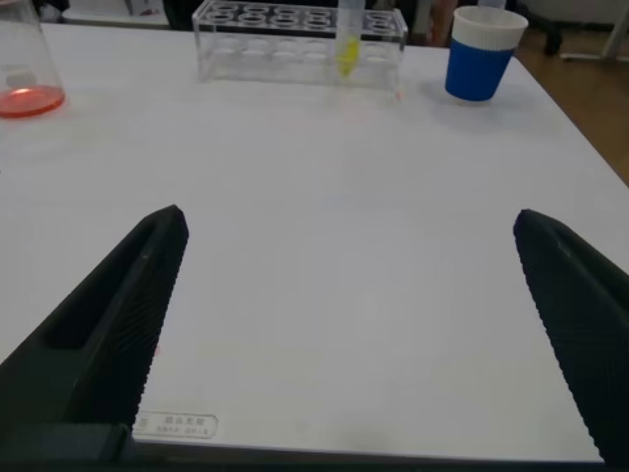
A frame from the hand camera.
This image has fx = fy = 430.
Question: Please tell me the depth of point 292,112 as seen from the camera. Answer in centimeters. Reply in plain English.
Answer: I'd estimate 46.9 cm.

Question: Distance of point 136,105 from the lens? Answer in centimeters. Reply in plain English.
Answer: About 46.5 cm from the camera.

Question: Give me the direct distance from point 165,97 to point 457,177. Answer in centimeters. Reply in plain English.
Answer: ~32.9 cm

